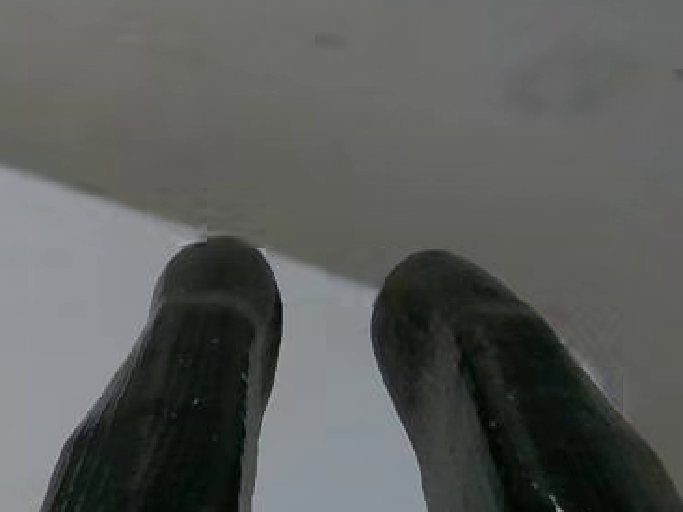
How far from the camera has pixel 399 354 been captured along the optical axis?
3.74 inches

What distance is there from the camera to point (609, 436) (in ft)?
0.220

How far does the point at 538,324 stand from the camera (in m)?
0.080

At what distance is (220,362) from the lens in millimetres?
70

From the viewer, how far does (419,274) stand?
95 mm

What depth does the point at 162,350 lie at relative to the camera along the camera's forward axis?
7.0 cm

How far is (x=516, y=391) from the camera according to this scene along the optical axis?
0.070 metres

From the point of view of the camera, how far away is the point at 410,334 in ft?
0.300

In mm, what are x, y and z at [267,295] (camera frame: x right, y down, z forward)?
(-9, 4, 87)

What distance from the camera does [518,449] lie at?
65 mm

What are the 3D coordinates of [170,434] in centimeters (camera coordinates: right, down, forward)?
(-1.4, 1.4, 6.1)

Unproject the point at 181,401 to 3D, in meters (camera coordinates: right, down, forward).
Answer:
(-0.014, 0.012, 0.064)
